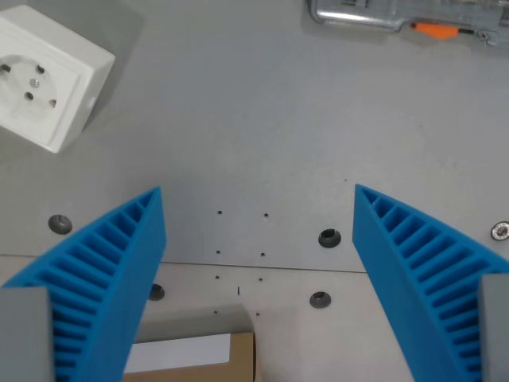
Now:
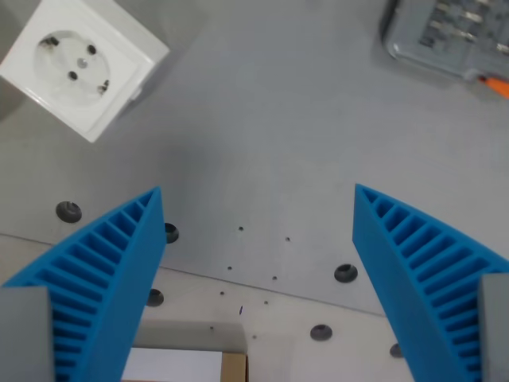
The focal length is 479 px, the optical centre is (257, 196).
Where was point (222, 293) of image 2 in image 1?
[217, 277]
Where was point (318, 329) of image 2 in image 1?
[318, 297]
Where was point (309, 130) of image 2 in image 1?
[261, 106]
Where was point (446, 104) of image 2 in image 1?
[385, 57]
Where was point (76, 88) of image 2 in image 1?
[34, 107]
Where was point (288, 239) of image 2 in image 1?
[266, 214]
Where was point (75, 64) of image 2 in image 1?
[29, 84]
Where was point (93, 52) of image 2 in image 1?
[42, 71]
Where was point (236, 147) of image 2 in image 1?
[197, 136]
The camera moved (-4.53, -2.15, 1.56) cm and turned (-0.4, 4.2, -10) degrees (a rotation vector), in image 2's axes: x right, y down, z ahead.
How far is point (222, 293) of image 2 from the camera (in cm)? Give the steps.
Same point in image 1: (217, 277)
Lens distortion: small
With the camera's turn undone = (217, 277) rotated by (0.4, -4.2, 10) degrees = (168, 263)
Shift in x = 168 - 222 = -54 px
Pixels from centre = 168 - 257 = -89 px
Depth = (focal length × move right - pixels from centre × move ahead) / shift = (479 × (-4.53) - (-89) × 1.56) / (-54) = (-2169.87 - (-138.84)) / (-54) = -2031.03 / (-54) = 37.6 cm
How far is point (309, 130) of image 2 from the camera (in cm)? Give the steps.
Same point in image 1: (261, 106)
Lens distortion: small
With the camera's turn undone = (261, 106) rotated by (0.4, -4.2, 10) degrees = (242, 101)
Shift in x = 242 - 309 = -67 px
Pixels from centre = 242 - 257 = -15 px
Depth = (focal length × move right - pixels from centre × move ahead) / shift = (479 × (-4.53) - (-15) × 1.56) / (-67) = (-2169.87 - (-23.4)) / (-67) = -2146.47 / (-67) = 32.0 cm
